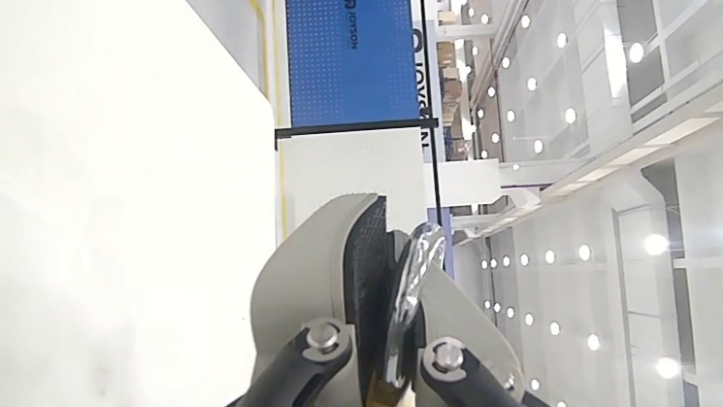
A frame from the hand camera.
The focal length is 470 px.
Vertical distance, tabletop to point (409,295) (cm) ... 19.0
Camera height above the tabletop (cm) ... 18.8
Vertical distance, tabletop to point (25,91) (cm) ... 0.0
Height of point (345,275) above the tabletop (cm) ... 17.5
